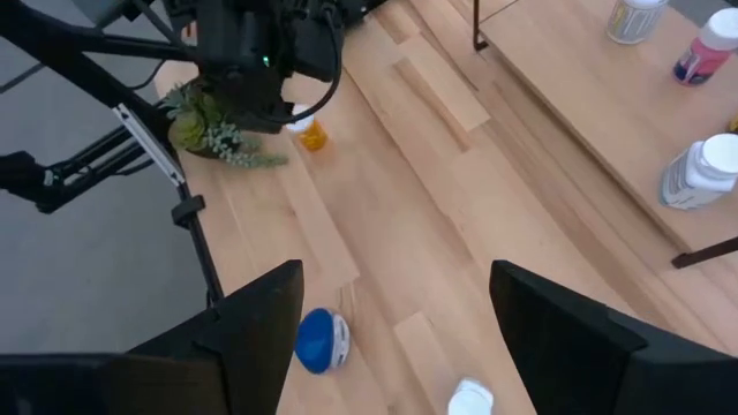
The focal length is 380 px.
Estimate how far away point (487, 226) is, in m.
0.492
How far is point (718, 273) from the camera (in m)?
0.410
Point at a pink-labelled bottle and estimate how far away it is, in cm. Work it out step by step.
Pixel: (710, 50)
Edges: (697, 37), (726, 59)
Span in the image = sqrt((726 - 697)^2 + (59 - 37)^2) = 36 px
Physical span: about 3.9 cm
Distance = focal length * physical span / span in the image = 380 * 3.9 / 36 = 41.2 cm
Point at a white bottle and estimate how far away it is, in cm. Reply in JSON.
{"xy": [700, 174], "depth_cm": 34.2}
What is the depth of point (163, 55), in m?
0.563
